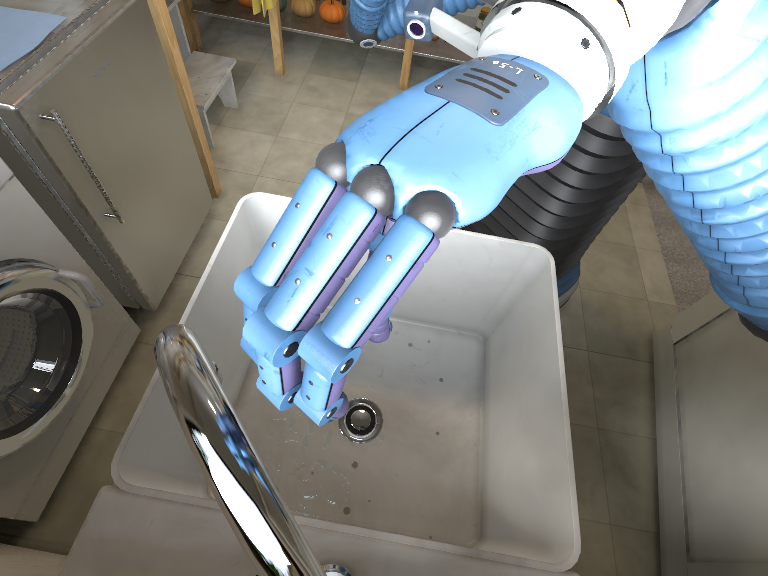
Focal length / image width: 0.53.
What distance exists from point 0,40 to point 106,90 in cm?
20.2

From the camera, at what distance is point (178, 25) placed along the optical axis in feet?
6.21

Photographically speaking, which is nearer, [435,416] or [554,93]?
[554,93]

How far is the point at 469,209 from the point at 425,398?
798mm

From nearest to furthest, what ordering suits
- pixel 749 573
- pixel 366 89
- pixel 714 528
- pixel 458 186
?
pixel 458 186 < pixel 749 573 < pixel 714 528 < pixel 366 89

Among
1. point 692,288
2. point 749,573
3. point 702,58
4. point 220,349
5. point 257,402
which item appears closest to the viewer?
point 702,58

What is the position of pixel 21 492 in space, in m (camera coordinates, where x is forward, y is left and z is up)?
(1.061, 0.919, -0.519)

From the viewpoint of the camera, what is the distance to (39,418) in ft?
3.35

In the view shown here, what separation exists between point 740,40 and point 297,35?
117.68 inches

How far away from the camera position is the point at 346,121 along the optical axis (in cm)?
225.0

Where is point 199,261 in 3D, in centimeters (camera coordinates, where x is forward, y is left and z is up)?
(166.7, 73.5, 10.6)

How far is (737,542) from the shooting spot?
1.04 m

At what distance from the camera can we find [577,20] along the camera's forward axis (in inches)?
6.16

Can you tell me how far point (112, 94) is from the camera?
3.526 feet

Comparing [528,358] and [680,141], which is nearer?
[680,141]

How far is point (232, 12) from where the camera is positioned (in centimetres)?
231.7

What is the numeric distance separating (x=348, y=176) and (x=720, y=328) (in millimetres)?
1635

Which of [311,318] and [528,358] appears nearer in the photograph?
[311,318]

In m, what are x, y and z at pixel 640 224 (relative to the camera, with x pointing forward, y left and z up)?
(2.052, -1.258, 0.312)

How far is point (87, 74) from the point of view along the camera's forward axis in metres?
0.98

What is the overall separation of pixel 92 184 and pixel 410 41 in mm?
1810

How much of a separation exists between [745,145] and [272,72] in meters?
2.63

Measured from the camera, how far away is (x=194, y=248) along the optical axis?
1699 mm
